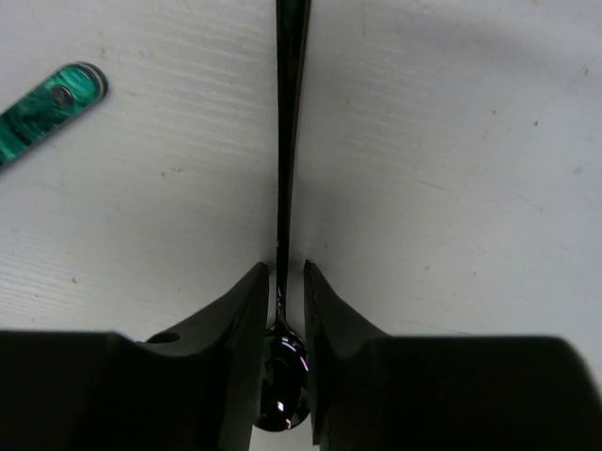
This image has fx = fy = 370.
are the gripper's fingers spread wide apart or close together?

they're close together, with just a narrow gap between the tips.

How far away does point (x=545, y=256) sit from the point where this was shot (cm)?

13.9 cm

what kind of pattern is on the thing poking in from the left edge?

it has a swirly, marbled pattern in shades of green.

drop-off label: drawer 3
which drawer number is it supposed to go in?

it should go in drawer 3.

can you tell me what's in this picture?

a shiny black spoon lies on a scuffed whitish surface, with part of another object showing at the left and dark gripper parts at the bottom.

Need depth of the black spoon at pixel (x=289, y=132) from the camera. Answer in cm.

11.7 cm

